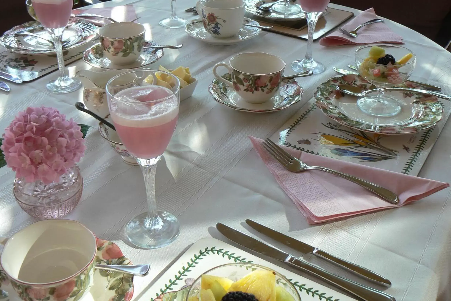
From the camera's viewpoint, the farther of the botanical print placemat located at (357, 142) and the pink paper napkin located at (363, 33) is the pink paper napkin.
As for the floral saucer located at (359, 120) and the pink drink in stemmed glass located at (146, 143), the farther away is the floral saucer.
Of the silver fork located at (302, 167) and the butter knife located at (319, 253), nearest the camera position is the butter knife.
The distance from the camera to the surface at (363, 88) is 100 cm.
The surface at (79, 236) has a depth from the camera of 69 cm.
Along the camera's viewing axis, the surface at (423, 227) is 76 cm out.
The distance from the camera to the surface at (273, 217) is 78 cm.
